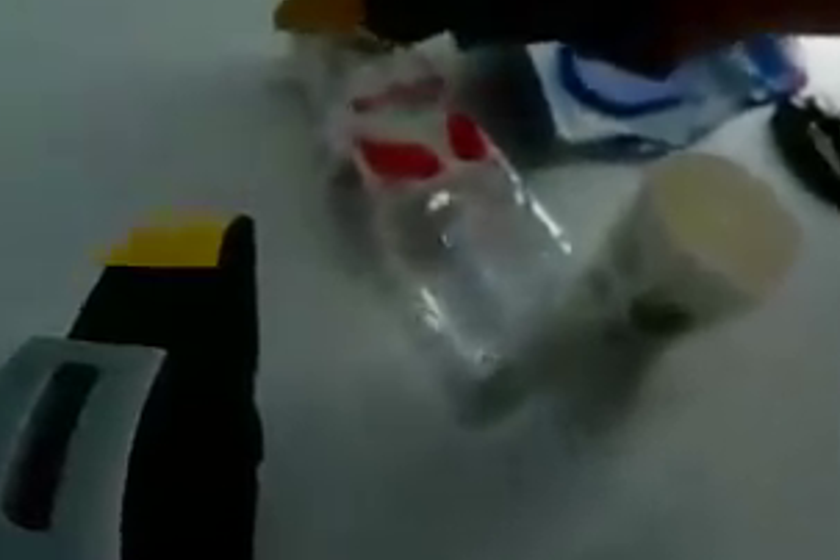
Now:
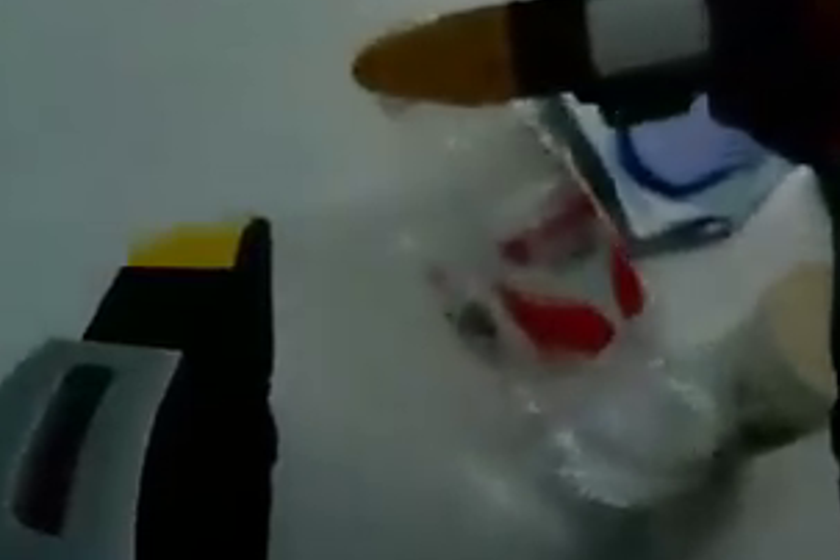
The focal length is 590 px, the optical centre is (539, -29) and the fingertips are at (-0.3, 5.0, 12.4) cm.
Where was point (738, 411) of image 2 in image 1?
[627, 290]
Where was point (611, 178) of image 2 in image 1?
[544, 92]
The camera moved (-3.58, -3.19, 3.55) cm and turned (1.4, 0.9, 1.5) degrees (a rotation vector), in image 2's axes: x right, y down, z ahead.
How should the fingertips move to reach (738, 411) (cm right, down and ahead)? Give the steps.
Same point in image 1: (627, 290)
Lens distortion: too large to triangulate
Estimated depth ≈ 15.3 cm
Right of the camera ≈ 6.9 cm
Down from the camera ≈ 15.2 cm
From the fingertips = (right, down, depth) - fingertips = (6.9, 15.2, 15.3) - (-0.3, 5.0, 12.4) = (7.2, 10.2, 2.9) cm
If I closed now, would that point be between the fingertips? no
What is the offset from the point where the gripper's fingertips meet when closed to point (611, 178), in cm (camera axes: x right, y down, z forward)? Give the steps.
Same point in image 1: (544, 92)
Lens distortion: too large to triangulate
Estimated depth ≈ 28.5 cm
Right of the camera ≈ 3.7 cm
Down from the camera ≈ 10.5 cm
From the fingertips = (right, down, depth) - fingertips = (3.7, 10.5, 28.5) - (-0.3, 5.0, 12.4) = (4.0, 5.5, 16.1) cm
If I closed now, would that point be between the fingertips? no
